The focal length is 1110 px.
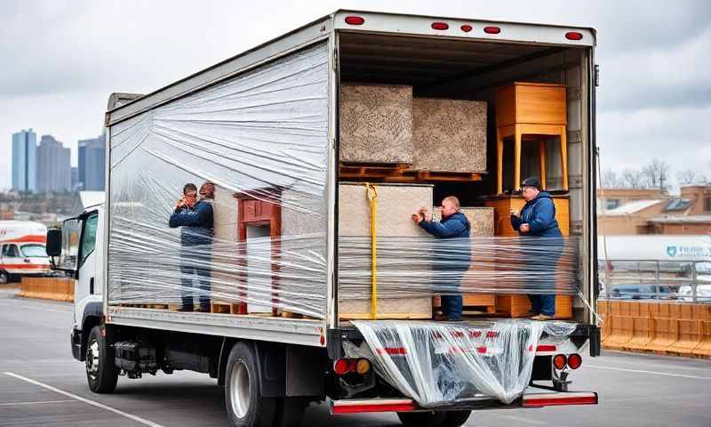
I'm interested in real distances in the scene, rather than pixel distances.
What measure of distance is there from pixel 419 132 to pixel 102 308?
5.38 metres

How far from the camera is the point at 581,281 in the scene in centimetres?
990

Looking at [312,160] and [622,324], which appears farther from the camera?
[622,324]

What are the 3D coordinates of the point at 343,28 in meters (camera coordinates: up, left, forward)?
(1.44, 0.09, 8.61)

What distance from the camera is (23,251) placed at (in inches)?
2419

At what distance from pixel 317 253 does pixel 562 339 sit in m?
2.32

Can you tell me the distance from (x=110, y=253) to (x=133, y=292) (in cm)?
104

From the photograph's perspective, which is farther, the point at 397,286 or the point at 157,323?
the point at 157,323

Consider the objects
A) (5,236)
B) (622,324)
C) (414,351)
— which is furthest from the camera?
(5,236)

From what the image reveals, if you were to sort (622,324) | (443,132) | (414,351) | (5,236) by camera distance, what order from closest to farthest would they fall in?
(414,351) → (443,132) → (622,324) → (5,236)

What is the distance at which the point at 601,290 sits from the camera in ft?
78.1

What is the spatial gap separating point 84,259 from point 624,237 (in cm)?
5012

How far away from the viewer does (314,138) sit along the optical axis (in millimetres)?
8992

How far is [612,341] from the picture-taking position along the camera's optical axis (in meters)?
21.2

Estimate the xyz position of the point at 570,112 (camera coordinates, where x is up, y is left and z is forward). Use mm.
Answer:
(932, -1983, 10250)

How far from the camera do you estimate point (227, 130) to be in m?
10.4

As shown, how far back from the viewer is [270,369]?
9.62m

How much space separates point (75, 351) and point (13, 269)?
49146mm

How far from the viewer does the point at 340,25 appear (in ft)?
28.2

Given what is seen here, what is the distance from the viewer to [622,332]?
2112cm

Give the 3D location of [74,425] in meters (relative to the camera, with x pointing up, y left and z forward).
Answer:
(-2.15, 2.85, 11.26)

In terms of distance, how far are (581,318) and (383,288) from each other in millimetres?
1994

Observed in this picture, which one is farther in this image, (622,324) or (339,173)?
(622,324)
